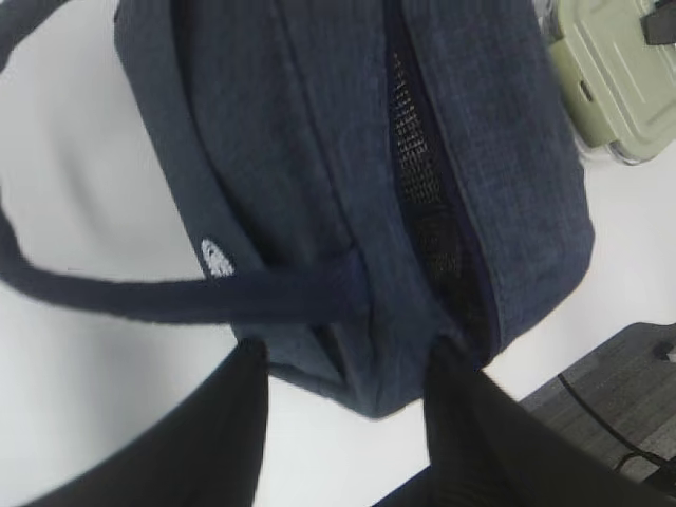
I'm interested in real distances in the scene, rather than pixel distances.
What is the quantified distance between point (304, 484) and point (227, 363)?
26.2 cm

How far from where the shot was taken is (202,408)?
8.7 centimetres

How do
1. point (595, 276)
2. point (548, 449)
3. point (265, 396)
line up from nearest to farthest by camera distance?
point (548, 449)
point (265, 396)
point (595, 276)

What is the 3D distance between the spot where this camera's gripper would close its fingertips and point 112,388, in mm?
224

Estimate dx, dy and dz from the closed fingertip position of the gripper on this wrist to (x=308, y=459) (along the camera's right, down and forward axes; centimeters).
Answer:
(-2.1, 11.0, 21.2)

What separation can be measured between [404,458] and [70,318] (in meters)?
0.230

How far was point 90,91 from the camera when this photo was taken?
30.4 centimetres

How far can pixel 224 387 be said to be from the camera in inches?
3.70

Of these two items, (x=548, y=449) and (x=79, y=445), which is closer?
(x=548, y=449)

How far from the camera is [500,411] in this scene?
0.086 meters

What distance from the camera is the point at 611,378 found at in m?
1.546

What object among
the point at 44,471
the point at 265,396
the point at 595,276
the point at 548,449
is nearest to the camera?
the point at 548,449

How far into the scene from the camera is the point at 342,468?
1.115 feet

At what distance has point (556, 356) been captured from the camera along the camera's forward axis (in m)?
0.413

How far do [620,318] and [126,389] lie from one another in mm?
385

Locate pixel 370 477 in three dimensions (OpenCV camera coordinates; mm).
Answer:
(21, 160, 346)

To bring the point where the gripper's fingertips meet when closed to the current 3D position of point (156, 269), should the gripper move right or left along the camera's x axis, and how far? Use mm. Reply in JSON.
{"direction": "left", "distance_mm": 109}

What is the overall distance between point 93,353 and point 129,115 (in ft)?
0.455

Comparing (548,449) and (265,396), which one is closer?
(548,449)

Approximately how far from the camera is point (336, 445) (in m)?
0.340

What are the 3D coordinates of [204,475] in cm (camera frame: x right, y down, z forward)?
(-1.8, 3.3, 7.2)

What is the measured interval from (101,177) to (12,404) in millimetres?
130

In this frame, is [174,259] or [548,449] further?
[174,259]

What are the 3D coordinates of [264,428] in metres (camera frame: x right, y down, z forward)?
(-0.016, 0.041, 0.113)

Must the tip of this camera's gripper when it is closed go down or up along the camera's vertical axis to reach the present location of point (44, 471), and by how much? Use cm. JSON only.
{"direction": "down", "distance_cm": 9.4}

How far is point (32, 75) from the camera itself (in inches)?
11.56

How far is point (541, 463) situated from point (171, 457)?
5.1 cm
